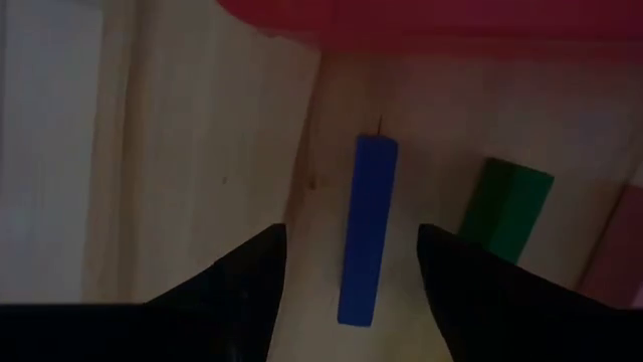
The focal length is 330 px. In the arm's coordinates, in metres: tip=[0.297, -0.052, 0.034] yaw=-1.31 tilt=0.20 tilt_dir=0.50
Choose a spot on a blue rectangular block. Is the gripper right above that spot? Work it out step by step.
Blue rectangular block: pixel (367, 230)
Where the gripper would land: (351, 221)
Offset right in the image ~ 0.006 m
Offset up in the image ~ -0.004 m
Image right, in the arm's axes = (cos(yaw), sin(yaw)) = (cos(-1.31), sin(-1.31)) = (0.258, -0.966)
Image up, in the arm's axes = (-sin(yaw), cos(yaw)) = (0.966, 0.258)
Move = offset right * image right + offset up * image up = 0.006 * (0.258, -0.966) + (-0.004) * (0.966, 0.258) = (-0.002, -0.007) m
Goal = tip + move = (0.297, -0.052) + (-0.002, -0.007) = (0.295, -0.059) m
Distance to move = sqrt((-0.002)**2 + (-0.007)**2) = 0.007 m
Lined up (within 0.02 m)? 0.007 < 0.02, so yes
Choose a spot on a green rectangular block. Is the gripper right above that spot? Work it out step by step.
Green rectangular block: pixel (506, 209)
Where the gripper would land: (351, 221)
Offset right in the image ~ 0.062 m
Offset up in the image ~ 0.006 m
Image right, in the arm's axes = (cos(yaw), sin(yaw)) = (cos(-1.31), sin(-1.31)) = (0.258, -0.966)
Image up, in the arm's axes = (-sin(yaw), cos(yaw)) = (0.966, 0.258)
Move = offset right * image right + offset up * image up = 0.062 * (0.258, -0.966) + 0.006 * (0.966, 0.258) = (0.022, -0.058) m
Goal = tip + move = (0.297, -0.052) + (0.022, -0.058) = (0.319, -0.110) m
Distance to move = sqrt(0.022**2 + (-0.058)**2) = 0.062 m
Lined up (within 0.02 m)? 0.062 >= 0.02, so no
